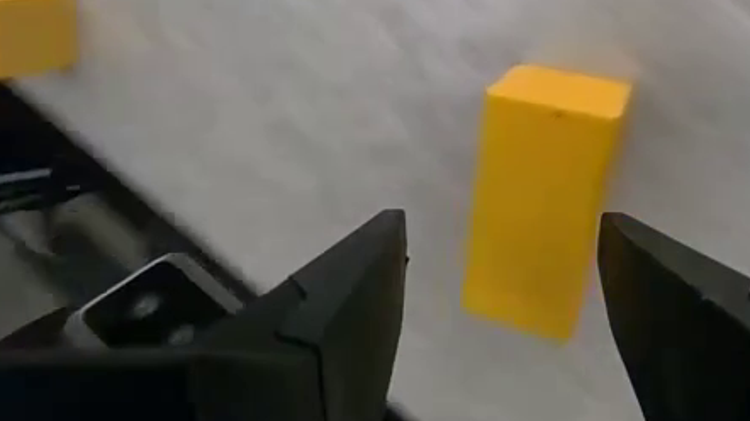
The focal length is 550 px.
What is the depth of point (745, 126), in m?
0.13
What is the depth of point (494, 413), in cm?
19.6
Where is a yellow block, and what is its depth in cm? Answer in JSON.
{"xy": [555, 111], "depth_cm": 11.1}
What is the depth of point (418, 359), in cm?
20.1
